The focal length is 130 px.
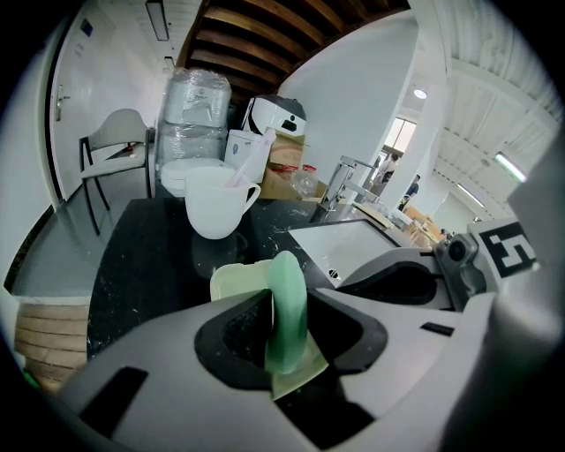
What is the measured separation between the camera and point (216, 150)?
0.953m

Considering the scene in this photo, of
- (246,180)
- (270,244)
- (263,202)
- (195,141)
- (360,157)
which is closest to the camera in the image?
(246,180)

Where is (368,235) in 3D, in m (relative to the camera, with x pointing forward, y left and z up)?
(0.504, -0.343, -0.039)

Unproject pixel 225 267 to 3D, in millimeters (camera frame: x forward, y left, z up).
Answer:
(131, 65, -45)

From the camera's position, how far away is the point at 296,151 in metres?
1.031

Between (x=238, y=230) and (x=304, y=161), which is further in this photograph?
(x=304, y=161)

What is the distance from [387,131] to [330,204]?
996 millimetres

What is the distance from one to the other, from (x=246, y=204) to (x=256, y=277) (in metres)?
0.124

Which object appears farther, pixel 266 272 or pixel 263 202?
pixel 263 202

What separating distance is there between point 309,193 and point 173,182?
3.557 ft

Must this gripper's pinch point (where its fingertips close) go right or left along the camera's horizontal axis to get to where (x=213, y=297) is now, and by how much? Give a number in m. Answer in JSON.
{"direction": "left", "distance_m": 0.075}

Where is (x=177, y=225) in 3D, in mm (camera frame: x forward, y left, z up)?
(171, 166, 1)

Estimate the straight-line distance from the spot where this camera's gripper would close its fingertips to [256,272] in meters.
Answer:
0.055

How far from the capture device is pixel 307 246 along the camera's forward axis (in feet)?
1.189

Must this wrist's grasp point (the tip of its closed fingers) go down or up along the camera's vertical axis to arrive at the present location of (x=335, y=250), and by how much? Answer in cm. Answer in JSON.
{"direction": "down", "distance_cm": 4.0}

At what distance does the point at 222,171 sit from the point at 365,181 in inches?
70.07

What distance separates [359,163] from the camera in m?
0.338

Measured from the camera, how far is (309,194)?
49.70 inches

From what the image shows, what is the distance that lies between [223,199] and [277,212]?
173 mm

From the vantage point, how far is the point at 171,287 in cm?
10.6

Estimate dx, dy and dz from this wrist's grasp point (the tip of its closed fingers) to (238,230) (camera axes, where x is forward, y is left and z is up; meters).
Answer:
(0.103, 0.087, 0.045)

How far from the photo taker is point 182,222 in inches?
7.03

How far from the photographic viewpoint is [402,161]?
1.231 metres

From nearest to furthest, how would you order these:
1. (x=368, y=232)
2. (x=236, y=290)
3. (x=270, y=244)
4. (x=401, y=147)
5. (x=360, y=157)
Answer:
(x=236, y=290)
(x=270, y=244)
(x=368, y=232)
(x=360, y=157)
(x=401, y=147)

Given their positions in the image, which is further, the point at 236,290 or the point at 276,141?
the point at 276,141

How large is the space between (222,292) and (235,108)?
200.4 centimetres

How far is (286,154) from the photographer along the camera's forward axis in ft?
3.256
